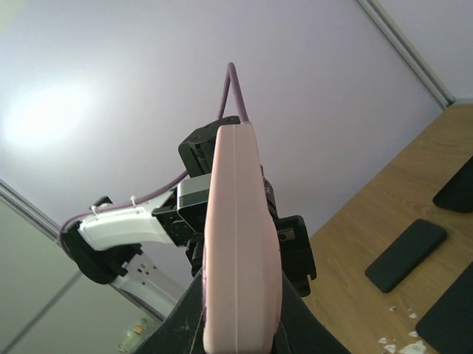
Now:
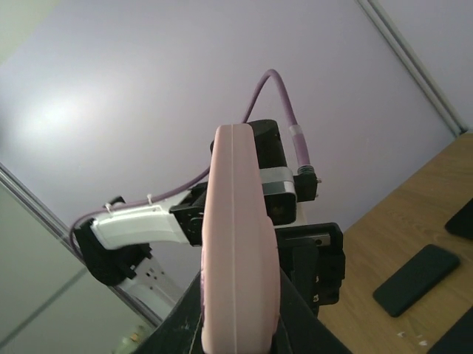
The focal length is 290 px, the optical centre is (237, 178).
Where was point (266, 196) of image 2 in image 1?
hidden
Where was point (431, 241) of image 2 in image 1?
[420, 216]
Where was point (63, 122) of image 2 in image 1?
[45, 122]
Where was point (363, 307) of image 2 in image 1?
[356, 285]
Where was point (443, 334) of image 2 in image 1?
[431, 306]
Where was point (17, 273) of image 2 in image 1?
[16, 277]
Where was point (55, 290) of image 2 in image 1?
[55, 291]
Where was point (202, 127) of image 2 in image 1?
[187, 118]
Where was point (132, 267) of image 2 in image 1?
[124, 264]
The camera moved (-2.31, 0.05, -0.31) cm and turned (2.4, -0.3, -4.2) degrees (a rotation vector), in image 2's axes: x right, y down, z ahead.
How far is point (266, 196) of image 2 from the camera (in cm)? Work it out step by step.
In image 1: hidden, so can't triangulate
Depth ≈ 19.1 cm
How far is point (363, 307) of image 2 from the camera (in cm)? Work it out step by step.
In image 1: (356, 285)
Lens distortion: small
With the camera's turn undone = (356, 285) rotated by (-2.4, 0.3, 4.2) degrees = (351, 308)
Disparity in x = 351 - 363 = -12 px
Pixels from centre = 351 - 237 = 114 px
Depth = (focal length × move right - pixels from centre × move ahead) / disparity = (290 × (-2.31) - 114 × (-0.31)) / (-12) = (-669.9 - (-35.34)) / (-12) = -634.56 / (-12) = 52.9 cm
